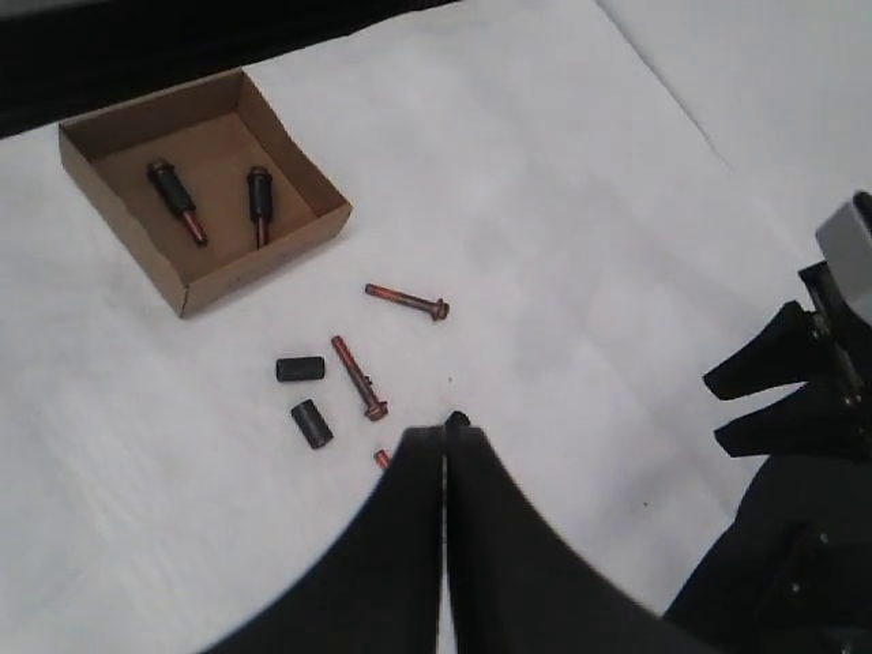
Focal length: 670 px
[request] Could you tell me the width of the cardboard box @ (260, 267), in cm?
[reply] roughly 15.1 cm
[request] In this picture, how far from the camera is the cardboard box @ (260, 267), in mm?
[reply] Looks like 493 mm.
